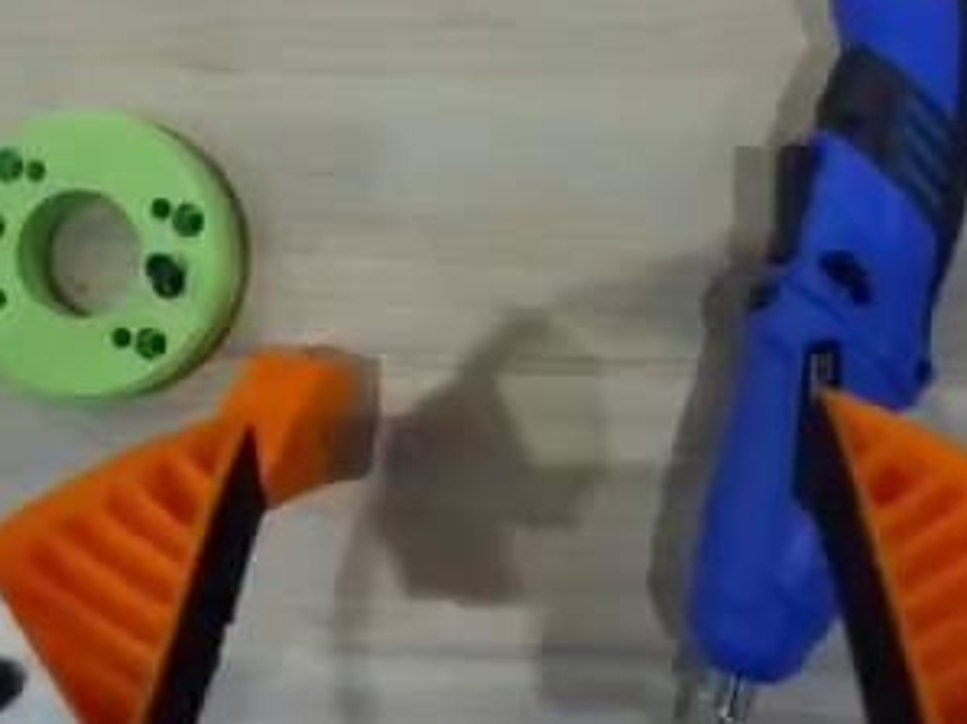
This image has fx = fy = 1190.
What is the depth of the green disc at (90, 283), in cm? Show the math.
Real size: about 8.6 cm
Edges: (90, 112), (90, 397)
Apparent size = 397 - 112 = 285 px
Depth = focal length * real size / apparent size = 1190 * 8.6 / 285 = 35.9 cm
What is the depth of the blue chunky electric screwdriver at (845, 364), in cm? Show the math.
Real size: about 5.1 cm
Edges: (742, 342), (923, 382)
Apparent size = sqrt((923 - 742)^2 + (382 - 342)^2) = 185 px
Depth = focal length * real size / apparent size = 1190 * 5.1 / 185 = 32.8 cm
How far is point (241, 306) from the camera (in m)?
0.37
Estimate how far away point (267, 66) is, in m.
0.37
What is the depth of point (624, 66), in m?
0.37
